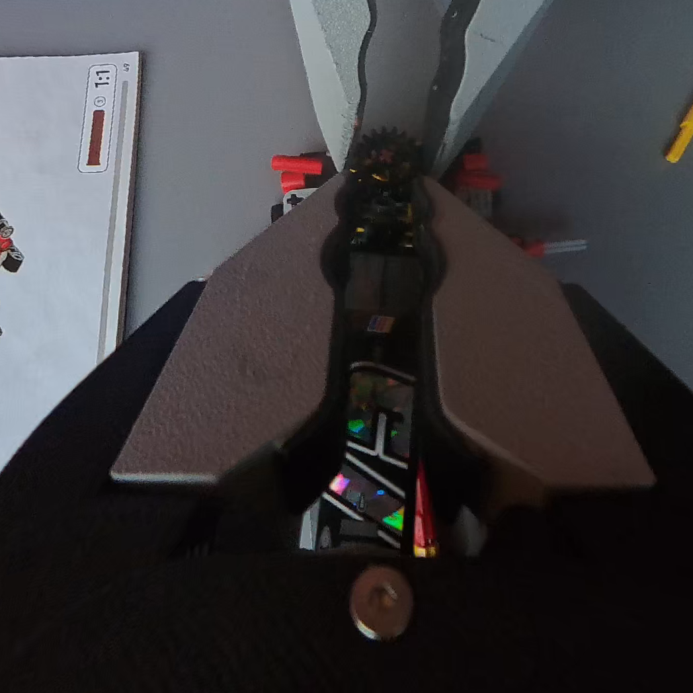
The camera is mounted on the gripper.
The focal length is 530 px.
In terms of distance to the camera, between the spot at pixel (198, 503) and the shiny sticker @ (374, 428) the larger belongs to the shiny sticker @ (374, 428).
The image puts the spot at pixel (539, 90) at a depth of 19.5 cm.
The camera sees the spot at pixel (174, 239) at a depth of 20.5 cm.
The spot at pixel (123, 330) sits 20.5 cm from the camera.
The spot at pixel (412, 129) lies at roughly 19.8 cm from the camera.
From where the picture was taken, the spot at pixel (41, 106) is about 20.8 cm away.
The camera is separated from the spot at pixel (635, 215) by 19.1 cm.
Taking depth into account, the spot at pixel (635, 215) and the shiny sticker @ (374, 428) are 13.3 cm apart.
